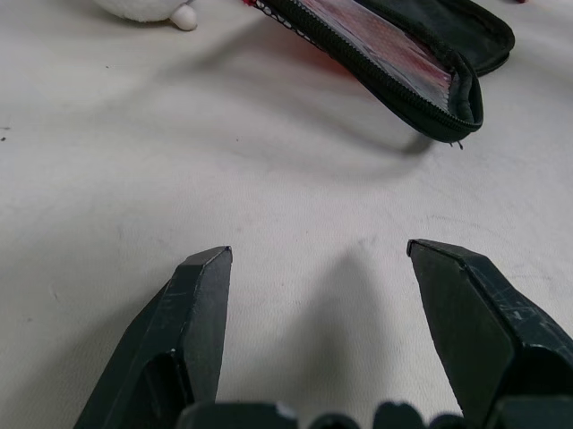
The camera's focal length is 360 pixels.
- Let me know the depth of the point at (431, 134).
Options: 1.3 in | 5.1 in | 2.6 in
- 5.1 in
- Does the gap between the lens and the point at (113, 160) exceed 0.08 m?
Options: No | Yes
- Yes
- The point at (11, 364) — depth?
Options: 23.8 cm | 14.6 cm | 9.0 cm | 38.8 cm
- 9.0 cm
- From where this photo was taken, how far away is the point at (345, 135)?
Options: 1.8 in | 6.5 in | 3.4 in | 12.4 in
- 6.5 in
